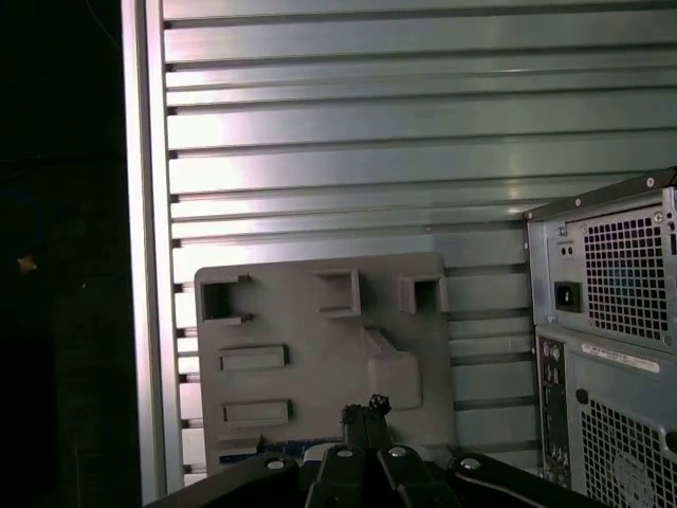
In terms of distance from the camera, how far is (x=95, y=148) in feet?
3.880

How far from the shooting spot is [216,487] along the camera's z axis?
9.2cm

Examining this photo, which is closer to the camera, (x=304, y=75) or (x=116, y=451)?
(x=304, y=75)

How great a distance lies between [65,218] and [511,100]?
1.229 metres

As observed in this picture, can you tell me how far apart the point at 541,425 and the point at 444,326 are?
12.6 cm

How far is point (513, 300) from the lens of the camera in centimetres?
37.5

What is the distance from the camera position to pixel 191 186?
0.373 m

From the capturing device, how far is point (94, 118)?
46.64 inches

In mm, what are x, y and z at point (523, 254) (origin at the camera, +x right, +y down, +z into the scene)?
(167, -5, 376)

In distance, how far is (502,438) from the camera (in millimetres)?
372

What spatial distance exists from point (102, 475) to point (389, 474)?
53.60 inches

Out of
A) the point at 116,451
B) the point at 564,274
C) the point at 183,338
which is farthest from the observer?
the point at 116,451

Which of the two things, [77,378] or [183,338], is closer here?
[183,338]

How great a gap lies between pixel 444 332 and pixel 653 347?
0.154 meters

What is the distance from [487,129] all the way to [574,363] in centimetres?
21.2

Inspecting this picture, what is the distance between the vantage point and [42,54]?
1.191 meters

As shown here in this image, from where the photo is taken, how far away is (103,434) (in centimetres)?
115.5

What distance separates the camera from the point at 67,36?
3.907 ft

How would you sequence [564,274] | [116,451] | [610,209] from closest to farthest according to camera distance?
[610,209] → [564,274] → [116,451]

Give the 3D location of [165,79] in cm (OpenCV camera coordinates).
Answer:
(-15.5, -16.2, 37.6)

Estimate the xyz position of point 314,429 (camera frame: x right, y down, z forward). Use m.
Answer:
(-0.019, 0.146, 0.361)

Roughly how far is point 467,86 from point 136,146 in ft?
0.994
